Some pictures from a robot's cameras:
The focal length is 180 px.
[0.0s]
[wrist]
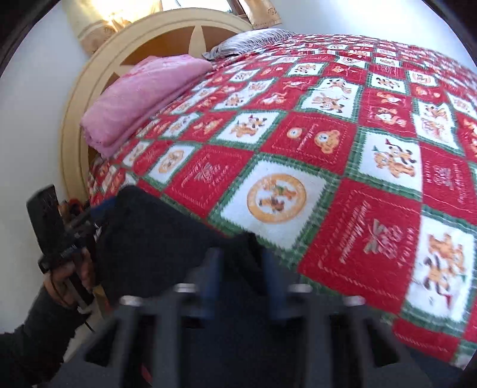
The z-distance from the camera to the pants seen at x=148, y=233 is 0.179 meters.
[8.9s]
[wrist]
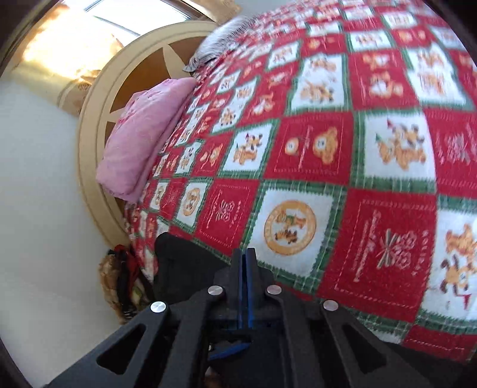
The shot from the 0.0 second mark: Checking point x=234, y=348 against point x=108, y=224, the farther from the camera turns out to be point x=108, y=224.
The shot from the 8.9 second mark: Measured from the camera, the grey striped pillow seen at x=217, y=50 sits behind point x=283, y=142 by 0.523 meters.
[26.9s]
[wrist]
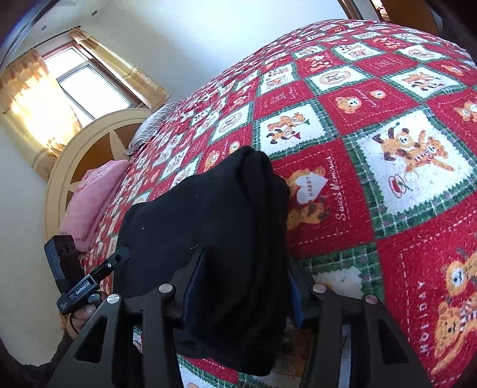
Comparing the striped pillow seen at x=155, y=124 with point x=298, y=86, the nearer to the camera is point x=298, y=86.
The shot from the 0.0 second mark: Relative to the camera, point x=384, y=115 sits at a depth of 0.169 meters.
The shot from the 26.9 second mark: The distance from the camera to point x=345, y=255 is 0.086 meters.
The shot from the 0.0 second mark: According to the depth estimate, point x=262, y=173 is 0.180 meters from the camera.
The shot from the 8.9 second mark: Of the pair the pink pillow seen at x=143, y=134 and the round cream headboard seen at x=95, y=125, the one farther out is the round cream headboard.
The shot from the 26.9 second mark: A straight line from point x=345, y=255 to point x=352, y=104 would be 0.158 meters long.
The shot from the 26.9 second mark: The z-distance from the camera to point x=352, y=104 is 0.145 meters.
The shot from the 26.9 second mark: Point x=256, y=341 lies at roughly 0.080 meters from the camera.
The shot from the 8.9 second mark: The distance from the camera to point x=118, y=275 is 0.641 meters.
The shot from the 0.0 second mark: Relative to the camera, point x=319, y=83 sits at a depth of 0.261 meters.
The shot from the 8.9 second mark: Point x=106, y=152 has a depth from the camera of 0.574 meters.
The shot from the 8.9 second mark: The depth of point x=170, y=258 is 0.269 meters.
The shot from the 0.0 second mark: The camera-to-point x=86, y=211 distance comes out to 0.235 meters.
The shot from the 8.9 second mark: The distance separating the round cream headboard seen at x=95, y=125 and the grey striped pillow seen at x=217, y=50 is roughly 0.784 meters.
